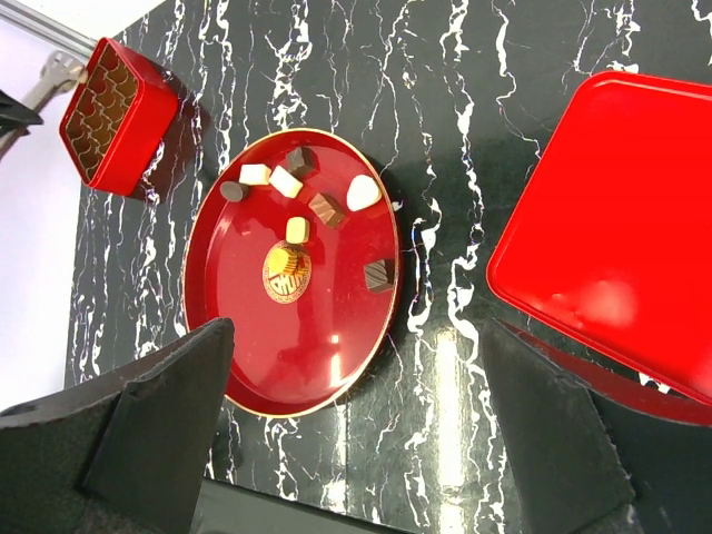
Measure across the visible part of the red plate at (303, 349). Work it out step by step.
Real size: about 29.6 cm
Edge pixels: (292, 130), (292, 415)
Size in the image = 415 - 130 = 285 px
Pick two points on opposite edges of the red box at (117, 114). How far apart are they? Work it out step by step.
Real size: about 20.8 cm
Edge pixels: (83, 179), (146, 59)
Size in the image = sqrt((146 - 83)^2 + (179 - 59)^2) = 136 px
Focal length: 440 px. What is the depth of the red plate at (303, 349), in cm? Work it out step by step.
Depth = focal length * real size / size in the image = 440 * 29.6 / 285 = 45.7 cm
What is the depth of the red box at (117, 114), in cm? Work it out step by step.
Depth = focal length * real size / size in the image = 440 * 20.8 / 136 = 67.3 cm
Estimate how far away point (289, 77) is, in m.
0.52
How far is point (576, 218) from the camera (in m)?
0.32
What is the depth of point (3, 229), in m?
0.72
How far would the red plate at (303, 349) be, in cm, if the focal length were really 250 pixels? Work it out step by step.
Depth = focal length * real size / size in the image = 250 * 29.6 / 285 = 26.0 cm
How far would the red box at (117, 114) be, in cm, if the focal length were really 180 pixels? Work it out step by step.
Depth = focal length * real size / size in the image = 180 * 20.8 / 136 = 27.5 cm
